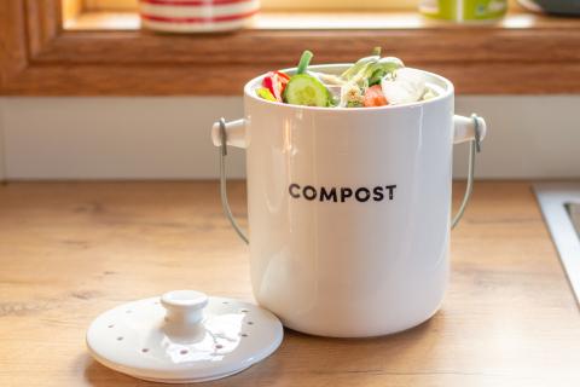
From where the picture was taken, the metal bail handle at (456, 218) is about 143 cm away.
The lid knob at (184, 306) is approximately 3 cm in width.
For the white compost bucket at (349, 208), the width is 18 cm.
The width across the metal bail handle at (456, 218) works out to 21 cm.
